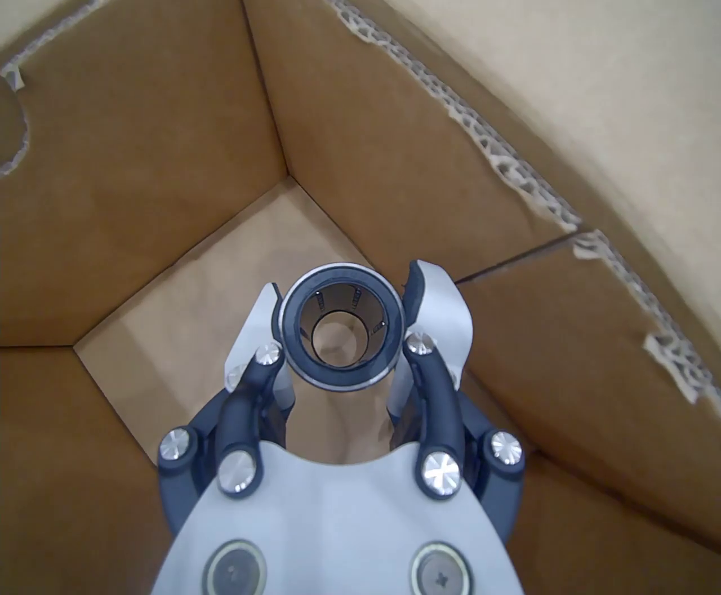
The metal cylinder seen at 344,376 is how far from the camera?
9.6 cm.
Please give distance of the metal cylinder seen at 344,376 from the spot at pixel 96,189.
13.7 cm.
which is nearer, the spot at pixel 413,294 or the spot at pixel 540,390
The spot at pixel 413,294.
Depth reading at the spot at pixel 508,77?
5.8 cm.
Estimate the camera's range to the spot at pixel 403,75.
6.9 cm.
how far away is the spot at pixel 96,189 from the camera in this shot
11.4 cm.
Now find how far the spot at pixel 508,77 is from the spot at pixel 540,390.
14.5 cm.
